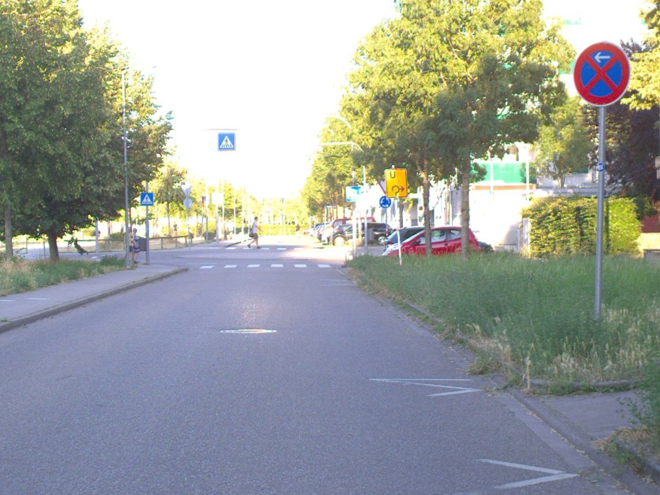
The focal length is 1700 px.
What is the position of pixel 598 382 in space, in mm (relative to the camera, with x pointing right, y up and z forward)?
(2248, -1122, 14335)

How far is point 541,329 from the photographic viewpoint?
1569 cm

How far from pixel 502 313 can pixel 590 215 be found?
39081 millimetres

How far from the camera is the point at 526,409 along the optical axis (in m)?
13.9

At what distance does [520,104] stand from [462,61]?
1774 mm

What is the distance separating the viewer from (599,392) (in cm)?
1398

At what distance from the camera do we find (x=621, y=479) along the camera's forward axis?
1007 cm

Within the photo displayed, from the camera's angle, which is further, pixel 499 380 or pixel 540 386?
pixel 499 380

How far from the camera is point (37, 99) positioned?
42758 mm

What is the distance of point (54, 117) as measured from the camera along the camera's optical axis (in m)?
44.2

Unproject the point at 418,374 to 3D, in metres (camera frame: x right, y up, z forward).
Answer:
(0.86, -1.23, 16.68)

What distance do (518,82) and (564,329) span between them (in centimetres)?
2538

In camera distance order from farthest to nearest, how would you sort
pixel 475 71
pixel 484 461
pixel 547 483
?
pixel 475 71 → pixel 484 461 → pixel 547 483

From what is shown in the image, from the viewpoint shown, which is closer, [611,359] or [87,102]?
[611,359]

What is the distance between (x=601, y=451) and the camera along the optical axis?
11088mm

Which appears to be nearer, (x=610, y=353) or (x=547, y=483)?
(x=547, y=483)

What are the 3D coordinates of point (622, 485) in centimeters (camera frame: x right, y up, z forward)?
(170, -138, 997)

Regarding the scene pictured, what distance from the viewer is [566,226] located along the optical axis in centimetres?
6126

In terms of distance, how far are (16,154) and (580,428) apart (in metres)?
34.0

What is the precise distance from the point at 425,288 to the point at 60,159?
57.0 ft

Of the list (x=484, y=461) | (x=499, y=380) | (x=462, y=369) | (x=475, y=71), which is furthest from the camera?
(x=475, y=71)

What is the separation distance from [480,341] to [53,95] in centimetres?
2579

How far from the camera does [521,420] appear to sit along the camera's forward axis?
13053mm
